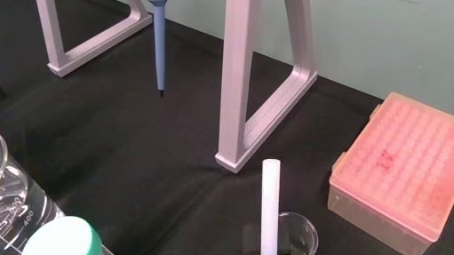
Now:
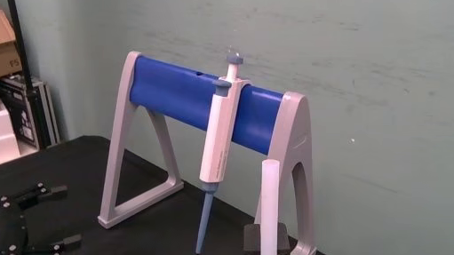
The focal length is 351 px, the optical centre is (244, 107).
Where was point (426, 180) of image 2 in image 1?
out of view
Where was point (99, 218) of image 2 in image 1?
[50, 65]
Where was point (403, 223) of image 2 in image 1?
[421, 41]
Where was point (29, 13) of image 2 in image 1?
out of view
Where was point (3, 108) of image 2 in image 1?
out of view
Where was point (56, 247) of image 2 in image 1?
out of view
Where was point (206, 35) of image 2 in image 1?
out of view
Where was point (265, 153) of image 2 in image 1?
out of view
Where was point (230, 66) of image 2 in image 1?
out of view
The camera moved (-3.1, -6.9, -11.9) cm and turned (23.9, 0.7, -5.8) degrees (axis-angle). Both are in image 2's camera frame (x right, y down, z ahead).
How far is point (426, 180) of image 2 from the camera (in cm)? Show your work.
In image 1: out of view, so can't triangulate
Depth ≈ 66.9 cm
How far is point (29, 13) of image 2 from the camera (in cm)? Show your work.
In image 1: out of view, so can't triangulate
Depth ≈ 150.2 cm
